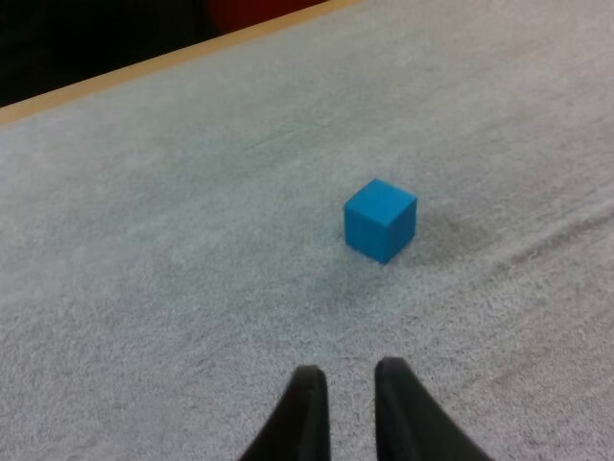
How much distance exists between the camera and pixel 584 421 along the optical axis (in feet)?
0.995

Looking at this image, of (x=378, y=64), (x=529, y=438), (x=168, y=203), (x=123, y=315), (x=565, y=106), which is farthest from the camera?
(x=378, y=64)

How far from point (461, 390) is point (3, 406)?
264 millimetres

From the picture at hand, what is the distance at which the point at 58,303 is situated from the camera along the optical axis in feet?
1.294

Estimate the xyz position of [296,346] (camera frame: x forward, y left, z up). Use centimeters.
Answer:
(35.2, 1.3, -6.4)

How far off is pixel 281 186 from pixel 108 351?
0.175 metres

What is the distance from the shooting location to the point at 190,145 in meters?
0.505

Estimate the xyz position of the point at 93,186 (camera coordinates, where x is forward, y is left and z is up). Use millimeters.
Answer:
(478, 183, 44)

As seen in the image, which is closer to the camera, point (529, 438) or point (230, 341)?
point (529, 438)

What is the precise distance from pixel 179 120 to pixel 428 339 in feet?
1.034

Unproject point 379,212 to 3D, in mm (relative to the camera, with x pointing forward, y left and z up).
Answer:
(376, -39, 18)

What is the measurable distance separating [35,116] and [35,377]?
303mm

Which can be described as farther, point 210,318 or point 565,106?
point 565,106

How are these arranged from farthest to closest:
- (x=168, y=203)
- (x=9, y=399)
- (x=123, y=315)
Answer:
(x=168, y=203)
(x=123, y=315)
(x=9, y=399)

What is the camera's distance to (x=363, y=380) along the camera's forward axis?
1.089 feet

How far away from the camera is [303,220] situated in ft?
1.403

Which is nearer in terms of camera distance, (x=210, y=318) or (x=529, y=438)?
(x=529, y=438)

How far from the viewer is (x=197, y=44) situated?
627 millimetres

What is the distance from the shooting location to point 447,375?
32.9cm

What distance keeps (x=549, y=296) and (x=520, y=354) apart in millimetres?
49

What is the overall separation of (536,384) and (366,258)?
0.434 feet

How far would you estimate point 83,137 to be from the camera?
1.731 ft

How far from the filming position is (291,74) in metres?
0.568
